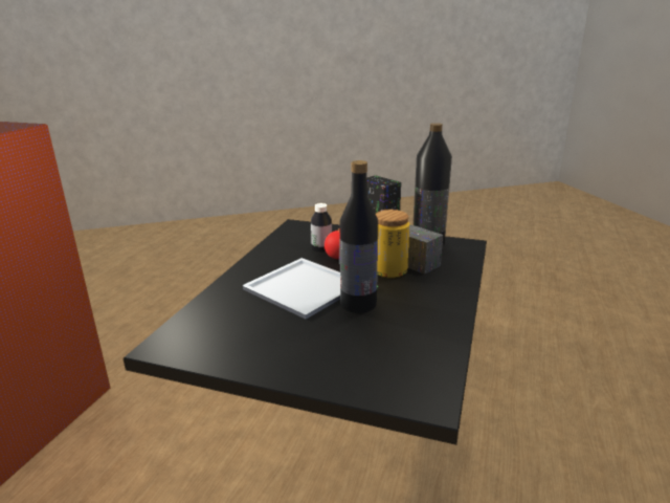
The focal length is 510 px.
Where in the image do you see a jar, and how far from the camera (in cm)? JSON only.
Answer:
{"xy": [393, 243], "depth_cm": 112.4}

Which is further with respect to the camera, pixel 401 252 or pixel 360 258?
pixel 401 252

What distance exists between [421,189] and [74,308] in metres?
1.274

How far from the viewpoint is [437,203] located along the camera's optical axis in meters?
1.274

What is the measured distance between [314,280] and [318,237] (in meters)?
0.170

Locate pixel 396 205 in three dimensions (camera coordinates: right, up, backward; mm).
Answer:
(160, 119, -1318)

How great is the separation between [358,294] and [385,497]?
825mm

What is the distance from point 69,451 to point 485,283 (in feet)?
6.780

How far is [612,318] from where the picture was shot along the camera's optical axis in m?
2.410

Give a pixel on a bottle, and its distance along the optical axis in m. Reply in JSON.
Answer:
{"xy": [432, 182], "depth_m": 1.252}

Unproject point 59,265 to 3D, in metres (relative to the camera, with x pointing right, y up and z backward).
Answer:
(-0.913, -0.047, -1.672)

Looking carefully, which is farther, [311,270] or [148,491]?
[148,491]

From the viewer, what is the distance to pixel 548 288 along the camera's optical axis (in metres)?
2.685

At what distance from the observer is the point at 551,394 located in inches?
75.56

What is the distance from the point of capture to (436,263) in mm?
1203

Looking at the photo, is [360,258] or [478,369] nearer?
[360,258]

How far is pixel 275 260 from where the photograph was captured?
1.263m

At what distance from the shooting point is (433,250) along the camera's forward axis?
1.180 meters

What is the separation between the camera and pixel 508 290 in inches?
105.09
